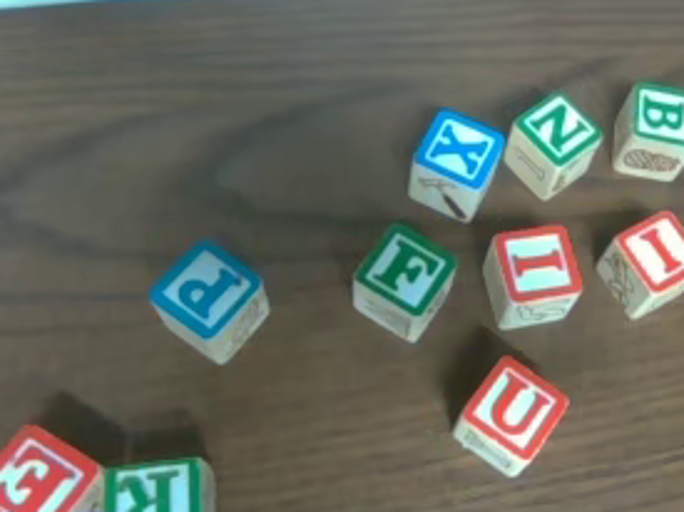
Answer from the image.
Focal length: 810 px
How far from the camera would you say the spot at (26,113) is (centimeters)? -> Approx. 37.7 cm
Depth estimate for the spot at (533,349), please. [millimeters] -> Approx. 327 mm
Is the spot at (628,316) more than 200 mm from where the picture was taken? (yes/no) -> Yes
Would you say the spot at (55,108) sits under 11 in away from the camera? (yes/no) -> No
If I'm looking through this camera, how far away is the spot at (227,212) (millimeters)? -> Approx. 355 mm
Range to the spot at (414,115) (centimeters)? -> Approx. 37.6 cm
